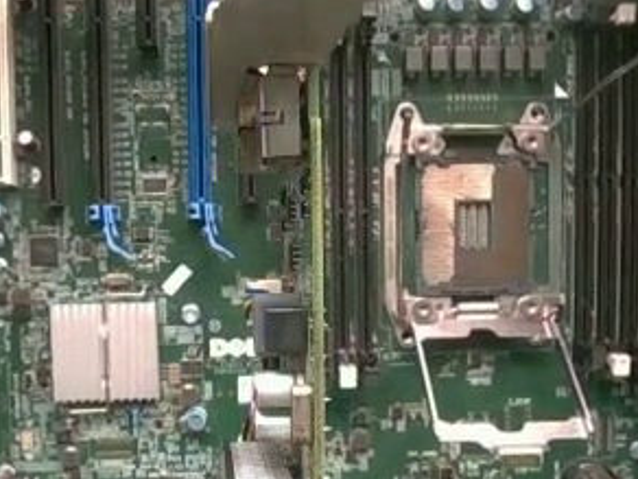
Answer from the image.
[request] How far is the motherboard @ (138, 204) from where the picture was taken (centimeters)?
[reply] 36.0 centimeters
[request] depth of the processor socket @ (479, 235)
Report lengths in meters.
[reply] 0.378 meters
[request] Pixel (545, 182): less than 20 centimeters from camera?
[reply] no
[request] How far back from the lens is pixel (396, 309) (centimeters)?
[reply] 37.0 centimeters
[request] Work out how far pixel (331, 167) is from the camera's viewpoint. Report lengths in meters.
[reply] 0.370 meters
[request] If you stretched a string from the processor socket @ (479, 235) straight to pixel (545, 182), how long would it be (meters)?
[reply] 0.036 meters
